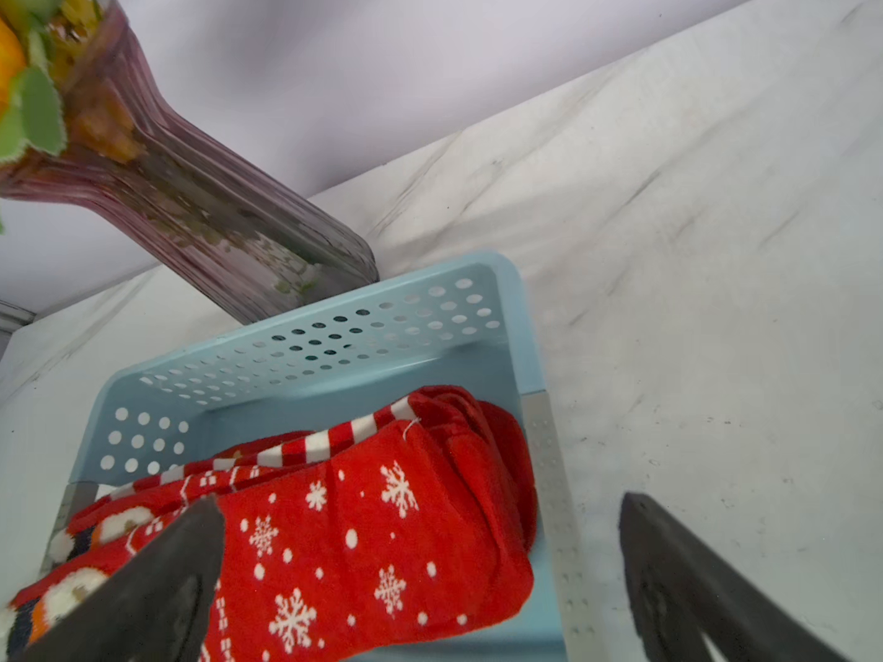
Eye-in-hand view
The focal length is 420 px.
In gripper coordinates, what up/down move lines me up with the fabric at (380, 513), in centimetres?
Down: 9.5 cm.
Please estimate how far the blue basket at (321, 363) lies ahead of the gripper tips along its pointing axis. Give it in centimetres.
About 16.1 cm.
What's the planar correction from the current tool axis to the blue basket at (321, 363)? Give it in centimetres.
Left: 6.4 cm, then down: 8.0 cm.
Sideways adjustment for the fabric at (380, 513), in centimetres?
Left: 1.8 cm.
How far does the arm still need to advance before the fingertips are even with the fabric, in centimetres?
About 7.0 cm.
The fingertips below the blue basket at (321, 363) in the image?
Yes.
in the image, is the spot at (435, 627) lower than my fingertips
Yes.
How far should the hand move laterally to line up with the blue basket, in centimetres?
Left: 6.4 cm.
